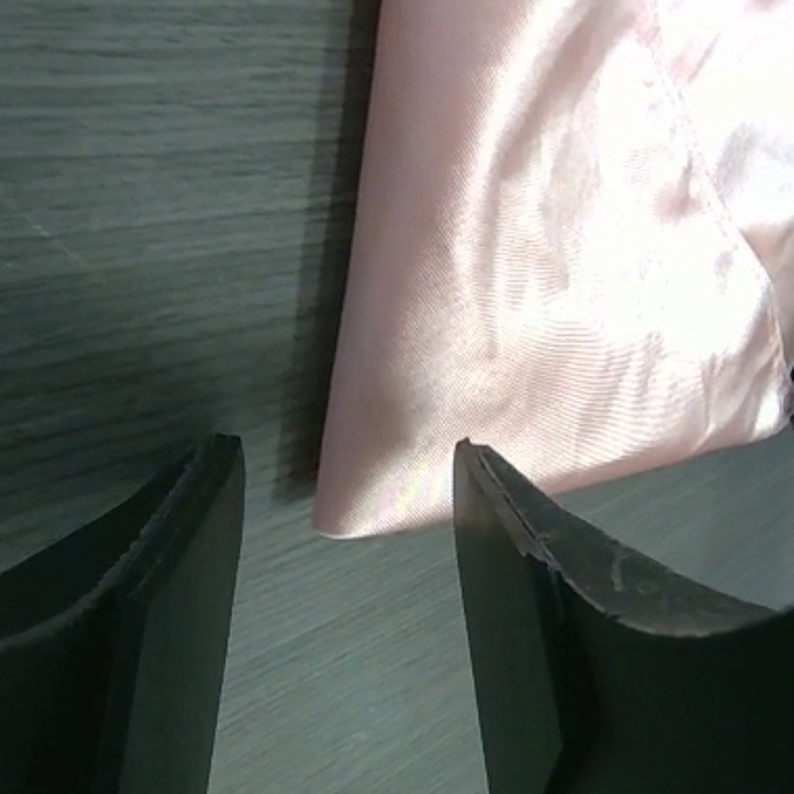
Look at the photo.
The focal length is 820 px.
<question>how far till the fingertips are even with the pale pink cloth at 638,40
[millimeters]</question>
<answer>The pale pink cloth at 638,40: 101 mm.</answer>
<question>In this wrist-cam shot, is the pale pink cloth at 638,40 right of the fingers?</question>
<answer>yep</answer>
